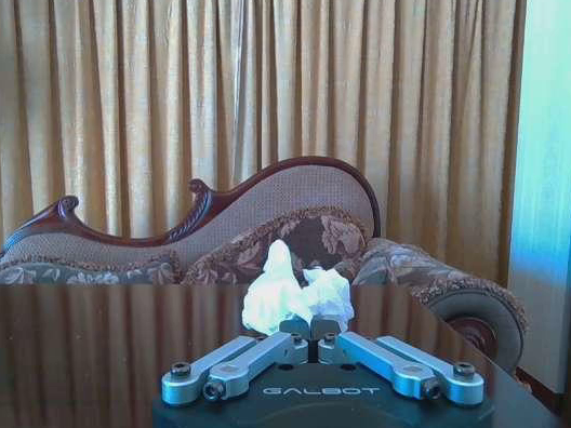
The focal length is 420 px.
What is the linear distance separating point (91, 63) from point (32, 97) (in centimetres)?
36.6

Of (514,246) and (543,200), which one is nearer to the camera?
(543,200)

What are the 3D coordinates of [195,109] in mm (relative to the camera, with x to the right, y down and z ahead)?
(-494, -572, 2342)

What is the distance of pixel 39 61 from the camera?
2277 mm

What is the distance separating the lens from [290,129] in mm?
2419

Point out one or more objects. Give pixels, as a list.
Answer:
- crumpled white paper wad (296,293)

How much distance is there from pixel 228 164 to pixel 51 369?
2.046 metres

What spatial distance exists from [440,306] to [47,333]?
875mm

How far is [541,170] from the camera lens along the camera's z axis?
188.0 centimetres

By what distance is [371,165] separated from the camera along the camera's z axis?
2.453 metres

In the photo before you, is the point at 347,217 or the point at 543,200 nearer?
the point at 347,217

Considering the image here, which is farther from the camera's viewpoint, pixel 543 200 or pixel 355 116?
pixel 355 116

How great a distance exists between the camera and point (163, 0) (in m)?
2.302

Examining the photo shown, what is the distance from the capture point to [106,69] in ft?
7.528

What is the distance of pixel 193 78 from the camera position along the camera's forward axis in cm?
233.3

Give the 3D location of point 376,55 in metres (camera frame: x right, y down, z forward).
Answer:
(0.516, -0.893, 2.411)

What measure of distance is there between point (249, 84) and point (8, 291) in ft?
6.248

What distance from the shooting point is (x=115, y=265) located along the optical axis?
1706 millimetres
